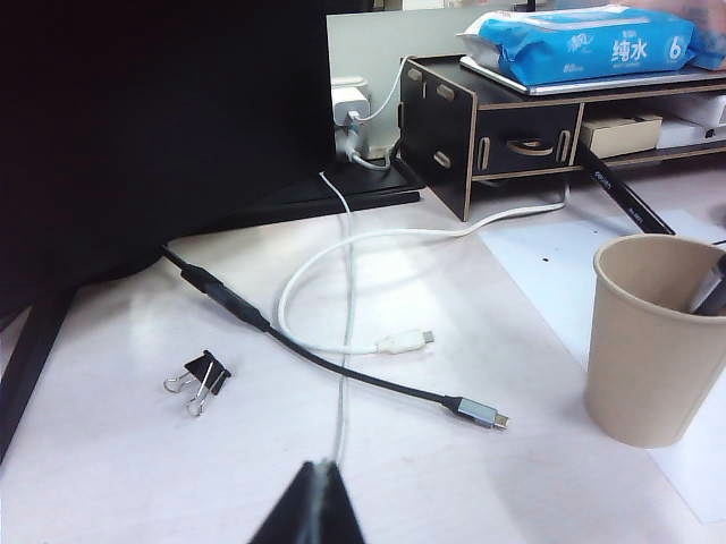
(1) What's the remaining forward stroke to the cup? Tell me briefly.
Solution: Roughly 4.9 in ahead of the tips.
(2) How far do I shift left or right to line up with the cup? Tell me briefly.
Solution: It's 5.4 in to the right.
